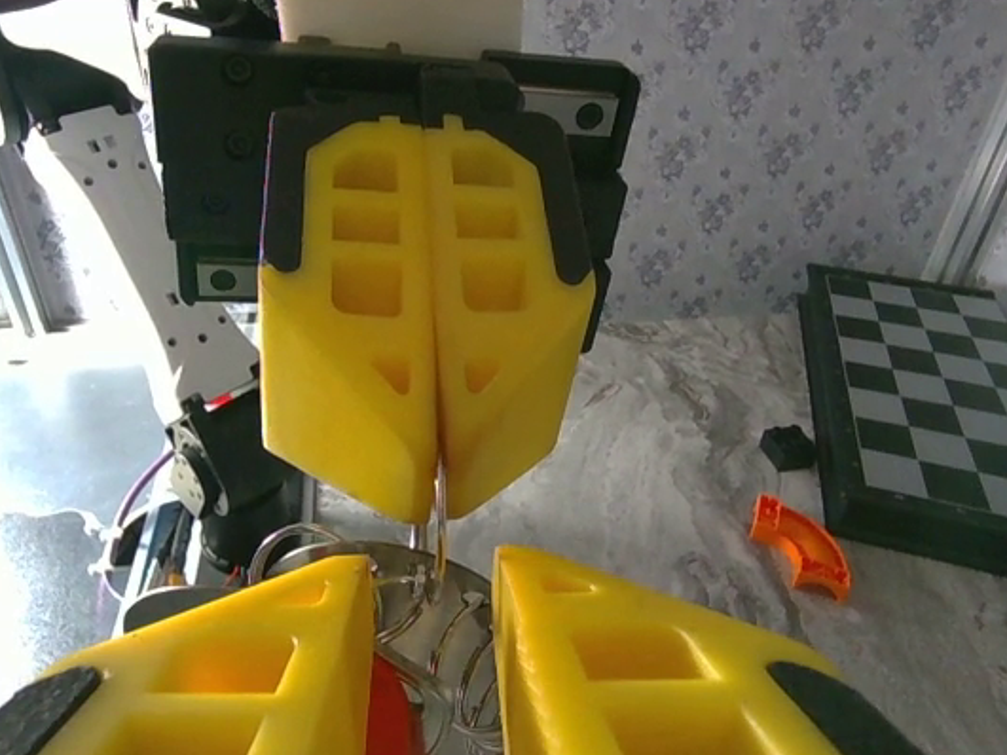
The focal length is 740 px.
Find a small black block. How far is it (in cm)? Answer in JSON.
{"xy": [787, 446], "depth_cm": 60.8}
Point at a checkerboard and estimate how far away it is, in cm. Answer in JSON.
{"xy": [918, 367], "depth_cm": 65.9}
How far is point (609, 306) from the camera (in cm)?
85.2
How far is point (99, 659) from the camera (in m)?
0.067
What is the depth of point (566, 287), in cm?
11.1
